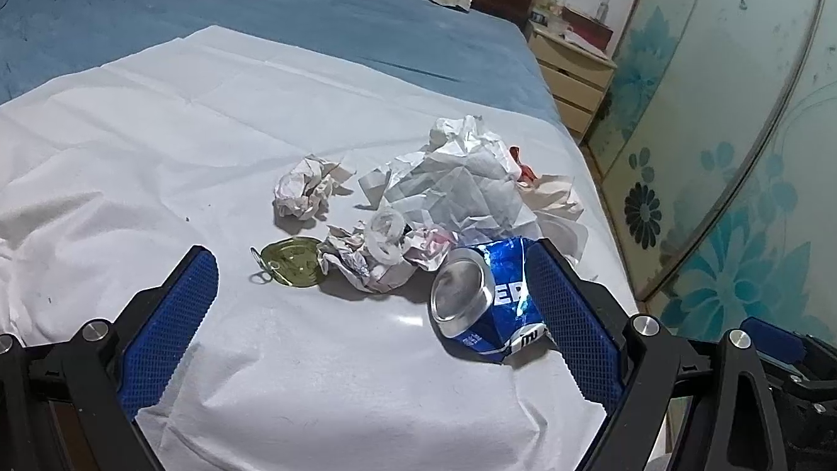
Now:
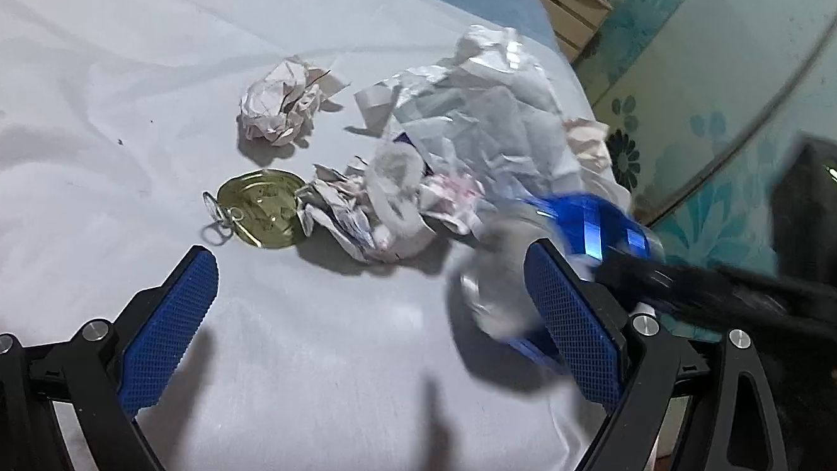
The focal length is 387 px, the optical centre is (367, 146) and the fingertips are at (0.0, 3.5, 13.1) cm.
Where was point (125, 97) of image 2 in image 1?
[186, 189]
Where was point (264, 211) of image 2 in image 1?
[295, 264]
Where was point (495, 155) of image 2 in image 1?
[462, 217]
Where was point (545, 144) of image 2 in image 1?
[501, 204]
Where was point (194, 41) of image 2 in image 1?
[233, 146]
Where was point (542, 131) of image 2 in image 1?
[497, 195]
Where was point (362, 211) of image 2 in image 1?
[360, 254]
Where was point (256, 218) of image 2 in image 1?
[289, 268]
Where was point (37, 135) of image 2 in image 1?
[126, 211]
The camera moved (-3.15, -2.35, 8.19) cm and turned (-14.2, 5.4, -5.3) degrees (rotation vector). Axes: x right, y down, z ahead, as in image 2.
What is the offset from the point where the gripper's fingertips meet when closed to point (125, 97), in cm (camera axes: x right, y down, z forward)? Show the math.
Match in image 1: (186, 189)
Lens distortion: too large to triangulate
Estimated depth ≈ 20.8 cm
Right of the camera ≈ -15.3 cm
Down from the camera ≈ -3.1 cm
From the fingertips = (right, down, depth) - fingertips = (-15.3, -3.1, 20.8) - (0.0, 3.5, 13.1) = (-15.3, -6.6, 7.7) cm
Is that point where the fingertips would close? no
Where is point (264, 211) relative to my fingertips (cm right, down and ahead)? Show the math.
Match in image 1: (295, 264)
Lens distortion: small
Corrected for the turn = (295, 264) rotated by (14.2, -5.4, 5.3) degrees = (254, 158)
Shift in y = 158 - 211 = -53 px
Pixels from centre = 158 - 146 = 12 px
Depth = (focal length · move down - pixels from centre · move ahead) / shift = (387 · (-2.35) - 12 · 8.19) / (-53) = (-909.45 - 98.28) / (-53) = -1007.73 / (-53) = 19.0 cm
Right of the camera = (x - centre x) · depth / focal length = (264 - 367) · 19.0 / 387 = -5.1 cm
Down from the camera = (y - centre y) · depth / focal length = (211 - 146) · 19.0 / 387 = 3.2 cm
From the fingertips = (right, down, depth) - fingertips = (-5.1, 3.2, 19.0) - (0.0, 3.5, 13.1) = (-5.1, -0.3, 5.9) cm
Is that point where the fingertips would close? no
